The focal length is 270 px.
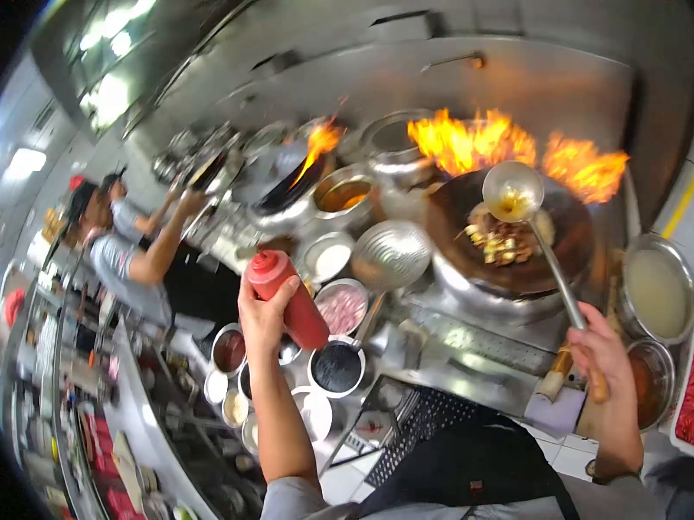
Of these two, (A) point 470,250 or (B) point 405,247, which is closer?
(A) point 470,250

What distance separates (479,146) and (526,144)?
0.163m

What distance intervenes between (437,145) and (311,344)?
2.184 ft

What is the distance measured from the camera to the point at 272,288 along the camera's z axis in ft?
1.248

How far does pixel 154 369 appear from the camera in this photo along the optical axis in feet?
4.970

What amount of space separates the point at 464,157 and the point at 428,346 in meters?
0.560

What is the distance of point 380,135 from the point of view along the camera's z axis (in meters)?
1.077

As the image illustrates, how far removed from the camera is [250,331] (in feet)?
1.191

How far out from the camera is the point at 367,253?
0.858 metres

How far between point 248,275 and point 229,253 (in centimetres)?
86.1

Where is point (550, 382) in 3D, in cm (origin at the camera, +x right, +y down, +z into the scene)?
(42.2, 26.3, 39.5)

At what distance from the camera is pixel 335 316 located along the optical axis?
750 millimetres

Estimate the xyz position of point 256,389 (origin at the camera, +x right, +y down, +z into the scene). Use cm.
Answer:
(-13.8, 18.8, 34.4)

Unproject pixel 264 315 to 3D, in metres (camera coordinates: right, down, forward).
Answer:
(-0.117, 0.077, 0.359)

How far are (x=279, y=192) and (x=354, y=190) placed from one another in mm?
431

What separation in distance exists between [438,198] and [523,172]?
10.48 inches

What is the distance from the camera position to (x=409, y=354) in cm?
60.3

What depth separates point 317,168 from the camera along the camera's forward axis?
1.165 meters

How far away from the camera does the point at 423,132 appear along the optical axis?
2.511ft
